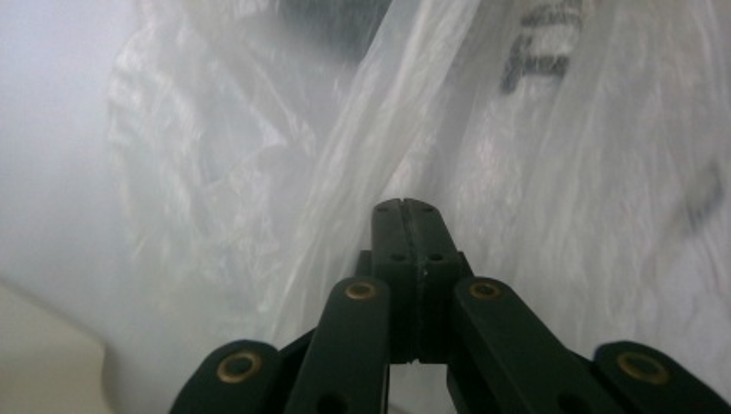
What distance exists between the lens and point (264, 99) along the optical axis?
133 millimetres

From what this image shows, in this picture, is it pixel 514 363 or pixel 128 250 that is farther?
pixel 128 250

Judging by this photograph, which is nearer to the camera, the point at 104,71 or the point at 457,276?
the point at 457,276

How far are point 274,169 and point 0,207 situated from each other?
3.63 inches

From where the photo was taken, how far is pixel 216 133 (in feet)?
0.408

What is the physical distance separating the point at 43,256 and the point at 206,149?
0.207 feet

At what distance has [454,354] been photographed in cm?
7.7

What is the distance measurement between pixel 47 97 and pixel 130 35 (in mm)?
36

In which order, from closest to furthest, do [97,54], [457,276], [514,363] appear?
[514,363] → [457,276] → [97,54]

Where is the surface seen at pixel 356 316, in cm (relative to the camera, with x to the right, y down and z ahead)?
(-0.2, 1.9, 6.6)

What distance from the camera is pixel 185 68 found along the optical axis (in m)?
0.123

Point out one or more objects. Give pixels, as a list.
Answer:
- bag [345, 163]

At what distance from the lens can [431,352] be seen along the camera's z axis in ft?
0.265

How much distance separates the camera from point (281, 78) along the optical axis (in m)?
0.136

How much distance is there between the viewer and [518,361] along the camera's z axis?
0.179 feet

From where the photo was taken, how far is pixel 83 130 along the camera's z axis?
0.130 meters

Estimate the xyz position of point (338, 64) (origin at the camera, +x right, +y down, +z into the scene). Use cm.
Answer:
(-1.0, -5.3, 13.8)

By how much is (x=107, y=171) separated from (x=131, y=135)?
15 mm
